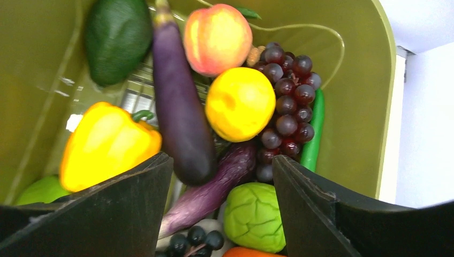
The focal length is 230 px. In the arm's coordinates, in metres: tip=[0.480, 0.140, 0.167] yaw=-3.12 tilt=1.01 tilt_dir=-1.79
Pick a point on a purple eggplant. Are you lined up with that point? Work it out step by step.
Purple eggplant: at (188, 144)
Going straight down, the gripper lands at: (193, 153)
Offset right in the image ~ -0.005 m
Offset up in the image ~ 0.008 m
Image right, in the arm's axes = (cos(yaw), sin(yaw)) = (cos(-3.12), sin(-3.12)) = (-1.000, -0.022)
Image up, in the arm's axes = (-sin(yaw), cos(yaw)) = (0.022, -1.000)
Move = offset right * image right + offset up * image up = -0.005 * (-1.000, -0.022) + 0.008 * (0.022, -1.000) = (0.005, -0.008) m
Target = tip + move = (0.480, 0.140) + (0.005, -0.008) = (0.485, 0.132) m
Length of the move = sqrt(0.005**2 + (-0.008)**2) = 0.009 m
Lined up (within 0.02 m)? 0.009 < 0.02, so yes
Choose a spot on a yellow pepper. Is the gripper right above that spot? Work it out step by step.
Yellow pepper: at (114, 141)
Going straight down, the gripper lands at: (193, 153)
Offset right in the image ~ -0.069 m
Offset up in the image ~ 0.009 m
Image right, in the arm's axes = (cos(yaw), sin(yaw)) = (cos(-3.12), sin(-3.12)) = (-1.000, -0.022)
Image up, in the arm's axes = (-sin(yaw), cos(yaw)) = (0.022, -1.000)
Move = offset right * image right + offset up * image up = -0.069 * (-1.000, -0.022) + 0.009 * (0.022, -1.000) = (0.069, -0.007) m
Target = tip + move = (0.480, 0.140) + (0.069, -0.007) = (0.549, 0.133) m
Length of the move = sqrt(0.069**2 + (-0.007)**2) = 0.069 m
Lined up (within 0.02 m)? 0.069 >= 0.02, so no
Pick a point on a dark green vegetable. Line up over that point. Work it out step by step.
Dark green vegetable: at (311, 147)
Going straight down, the gripper lands at: (193, 153)
Offset right in the image ~ 0.116 m
Offset up in the image ~ 0.006 m
Image right, in the arm's axes = (cos(yaw), sin(yaw)) = (cos(-3.12), sin(-3.12)) = (-1.000, -0.022)
Image up, in the arm's axes = (-sin(yaw), cos(yaw)) = (0.022, -1.000)
Move = offset right * image right + offset up * image up = 0.116 * (-1.000, -0.022) + 0.006 * (0.022, -1.000) = (-0.116, -0.009) m
Target = tip + move = (0.480, 0.140) + (-0.116, -0.009) = (0.364, 0.131) m
Length of the move = sqrt((-0.116)**2 + (-0.009)**2) = 0.116 m
Lined up before the move (within 0.02 m)? 0.116 >= 0.02, so no
